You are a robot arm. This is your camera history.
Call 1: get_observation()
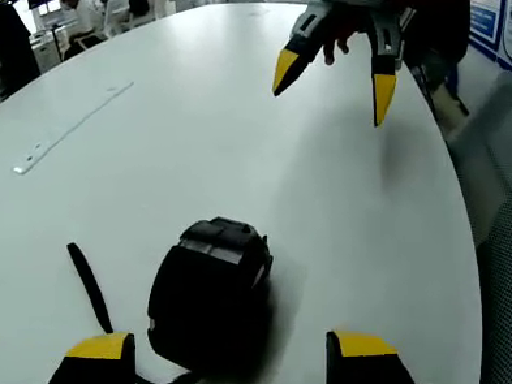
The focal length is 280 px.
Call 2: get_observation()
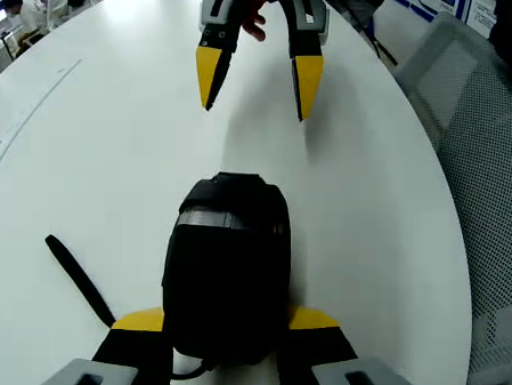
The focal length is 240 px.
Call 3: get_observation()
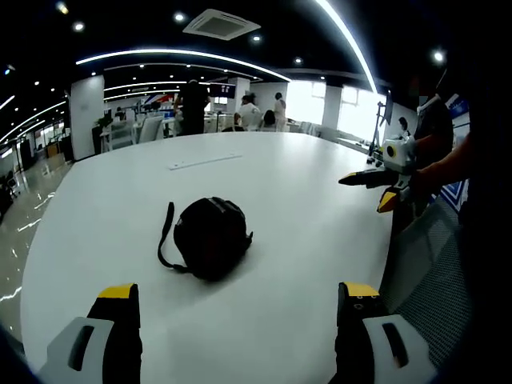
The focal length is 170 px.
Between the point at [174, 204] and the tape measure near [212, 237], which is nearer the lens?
I'd say the tape measure near [212, 237].

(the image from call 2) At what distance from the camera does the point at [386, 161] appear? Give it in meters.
Maybe 0.20 m.

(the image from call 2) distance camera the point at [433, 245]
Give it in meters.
The camera is 0.16 m from the point at [433, 245].

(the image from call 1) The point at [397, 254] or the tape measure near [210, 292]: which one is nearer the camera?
The tape measure near [210, 292] is closer.

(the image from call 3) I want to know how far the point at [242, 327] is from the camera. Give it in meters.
0.14 m from the camera.

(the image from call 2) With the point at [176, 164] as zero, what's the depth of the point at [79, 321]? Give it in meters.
-0.08 m, approximately.

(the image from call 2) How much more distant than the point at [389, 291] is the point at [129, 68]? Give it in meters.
By about 0.18 m.

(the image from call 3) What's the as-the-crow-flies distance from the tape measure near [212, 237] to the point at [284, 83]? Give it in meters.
About 6.43 m, straight-line.

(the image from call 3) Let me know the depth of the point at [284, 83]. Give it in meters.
It's 4.81 m away.

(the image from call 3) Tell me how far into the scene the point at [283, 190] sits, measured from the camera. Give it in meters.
Estimated at 0.41 m.

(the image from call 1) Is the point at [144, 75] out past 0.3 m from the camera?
yep

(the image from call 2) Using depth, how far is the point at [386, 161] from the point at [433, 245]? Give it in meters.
0.09 m

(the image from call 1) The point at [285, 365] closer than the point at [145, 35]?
yep

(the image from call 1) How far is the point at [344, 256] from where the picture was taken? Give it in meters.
About 0.21 m.

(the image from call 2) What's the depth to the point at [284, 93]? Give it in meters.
The camera is 0.26 m from the point at [284, 93].

